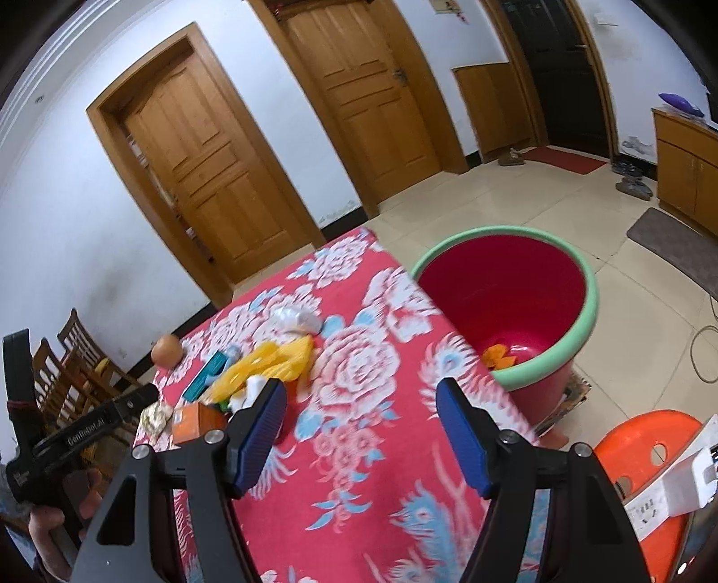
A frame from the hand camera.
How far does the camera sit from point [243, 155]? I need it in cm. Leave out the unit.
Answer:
160
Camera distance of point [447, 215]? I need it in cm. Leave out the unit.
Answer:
154
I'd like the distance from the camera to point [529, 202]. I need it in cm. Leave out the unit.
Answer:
129
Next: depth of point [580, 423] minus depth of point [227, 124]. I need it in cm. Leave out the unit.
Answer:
-94
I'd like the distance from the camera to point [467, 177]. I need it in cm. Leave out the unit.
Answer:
185
